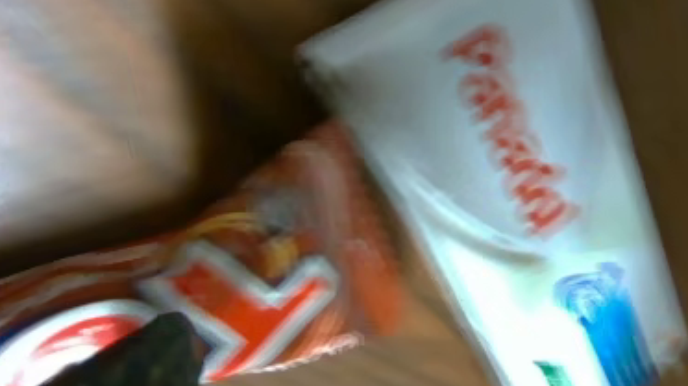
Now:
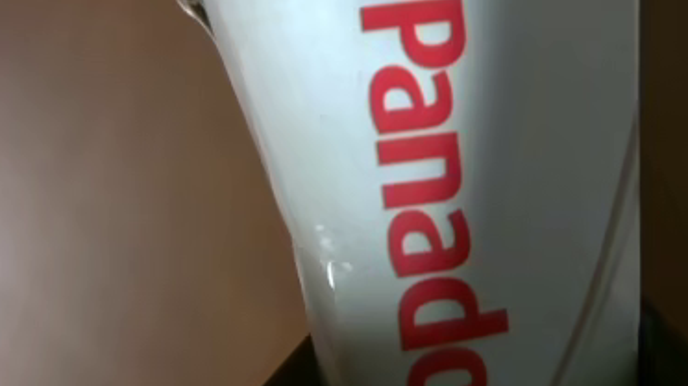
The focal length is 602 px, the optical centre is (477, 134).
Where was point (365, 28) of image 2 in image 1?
moved
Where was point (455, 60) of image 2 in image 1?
moved
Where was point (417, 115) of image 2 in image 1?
moved
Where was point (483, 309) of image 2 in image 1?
moved
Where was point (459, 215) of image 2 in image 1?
moved
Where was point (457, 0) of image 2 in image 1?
moved
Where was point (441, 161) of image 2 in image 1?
moved
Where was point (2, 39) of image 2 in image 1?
out of view
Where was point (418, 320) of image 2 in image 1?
moved
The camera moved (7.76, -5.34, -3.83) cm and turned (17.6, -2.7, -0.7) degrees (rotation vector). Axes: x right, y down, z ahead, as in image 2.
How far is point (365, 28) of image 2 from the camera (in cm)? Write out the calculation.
Same point in image 1: it moved, so can't triangulate
Depth ~ 6.6 cm
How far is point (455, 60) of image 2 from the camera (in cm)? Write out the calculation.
Same point in image 1: it moved, so can't triangulate
Depth ~ 6.9 cm
